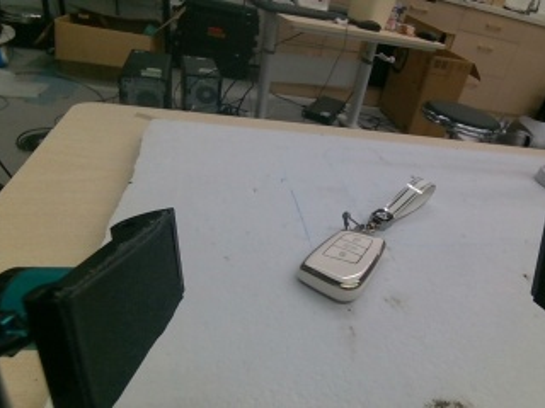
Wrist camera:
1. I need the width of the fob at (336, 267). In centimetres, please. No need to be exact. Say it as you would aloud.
four centimetres
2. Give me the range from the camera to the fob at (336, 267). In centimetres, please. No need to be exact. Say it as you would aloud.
twenty-three centimetres
